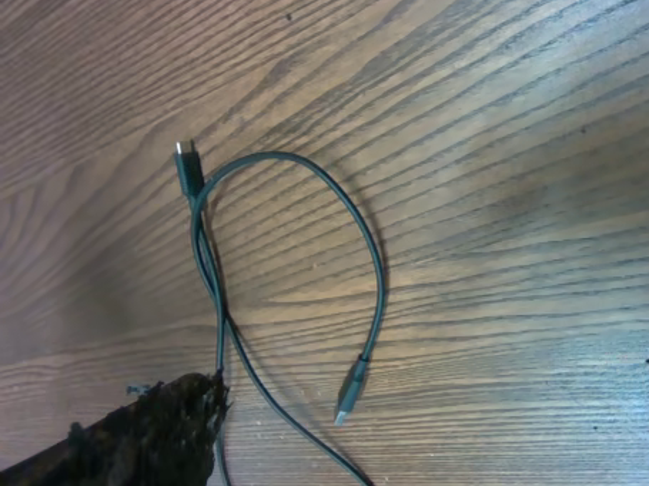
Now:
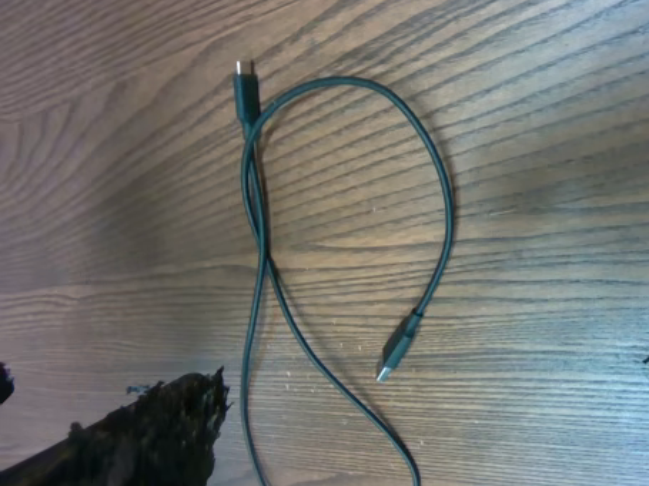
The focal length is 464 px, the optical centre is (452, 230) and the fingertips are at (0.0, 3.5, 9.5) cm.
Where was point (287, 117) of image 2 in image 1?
[229, 187]
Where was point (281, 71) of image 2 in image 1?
[218, 148]
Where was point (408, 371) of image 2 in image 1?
[365, 412]
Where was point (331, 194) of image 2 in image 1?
[276, 254]
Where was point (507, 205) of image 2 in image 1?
[429, 254]
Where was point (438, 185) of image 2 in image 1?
[364, 241]
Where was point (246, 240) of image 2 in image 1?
[206, 301]
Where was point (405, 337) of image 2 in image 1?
[355, 381]
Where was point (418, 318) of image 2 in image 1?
[365, 363]
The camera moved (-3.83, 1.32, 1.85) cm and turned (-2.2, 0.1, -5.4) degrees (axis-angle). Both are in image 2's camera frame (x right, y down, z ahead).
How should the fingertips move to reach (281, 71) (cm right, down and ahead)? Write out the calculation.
Same point in image 1: (218, 148)
Lens distortion: small
Without the rotation = (218, 148) rotated by (2.2, -0.1, 5.4) degrees = (225, 107)
Parallax in x = 225 - 281 = -56 px
Pixels from centre = 225 - 452 = -227 px
Depth = (focal length * move right - pixels from centre * move ahead) / parallax = (464 * (-3.83) - (-227) * 1.85) / (-56) = (-1777.12 - (-419.95)) / (-56) = -1357.17 / (-56) = 24.2 cm
Right of the camera = (x - centre x) * depth / focal length = (281 - 452) * 24.2 / 464 = -8.9 cm
Down from the camera = (y - centre y) * depth / focal length = (71 - 230) * 24.2 / 464 = -8.3 cm
Offset = (right, down, depth) - fingertips = (-8.9, -8.3, 24.2) - (0.0, 3.5, 9.5) = (-8.9, -11.8, 14.7) cm
Between the fingers? no
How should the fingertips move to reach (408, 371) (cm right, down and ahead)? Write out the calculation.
Same point in image 1: (365, 412)
Lens distortion: small
Without the rotation = (365, 412) rotated by (2.2, -0.1, 5.4) degrees = (350, 383)
Parallax in x = 350 - 408 = -58 px
Pixels from centre = 350 - 452 = -102 px
Depth = (focal length * move right - pixels from centre * move ahead) / parallax = (464 * (-3.83) - (-102) * 1.85) / (-58) = (-1777.12 - (-188.7)) / (-58) = -1588.42 / (-58) = 27.4 cm
Right of the camera = (x - centre x) * depth / focal length = (408 - 452) * 27.4 / 464 = -2.6 cm
Down from the camera = (y - centre y) * depth / focal length = (371 - 230) * 27.4 / 464 = 8.3 cm
Offset = (right, down, depth) - fingertips = (-2.6, 8.3, 27.4) - (0.0, 3.5, 9.5) = (-2.6, 4.8, 17.9) cm
Between the fingers? no
